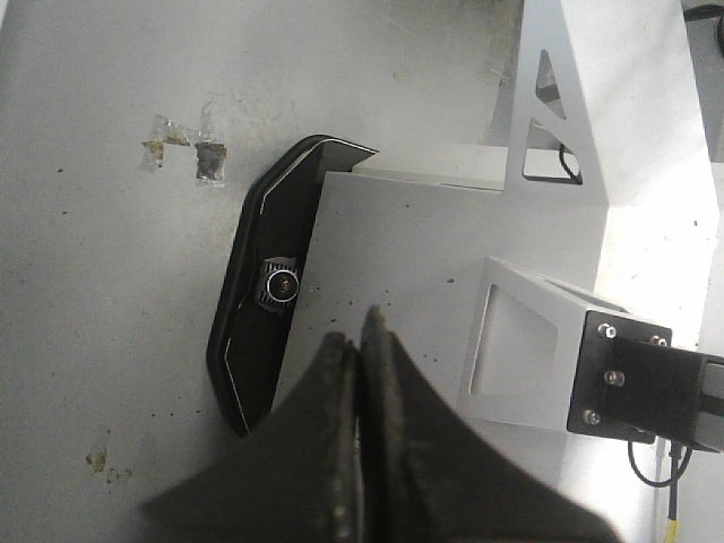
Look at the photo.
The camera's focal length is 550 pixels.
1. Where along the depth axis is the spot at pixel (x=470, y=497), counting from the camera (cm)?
Approximately 6.3 cm.
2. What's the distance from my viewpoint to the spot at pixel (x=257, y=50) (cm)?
Approximately 100.4 cm.
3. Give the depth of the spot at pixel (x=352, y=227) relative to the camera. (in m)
Approximately 0.774 m.
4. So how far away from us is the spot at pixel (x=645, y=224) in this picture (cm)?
Approximately 47.3 cm.
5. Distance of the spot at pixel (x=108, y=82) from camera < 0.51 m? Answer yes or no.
No.
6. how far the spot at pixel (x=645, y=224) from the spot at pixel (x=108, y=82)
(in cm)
Approximately 82.4 cm.
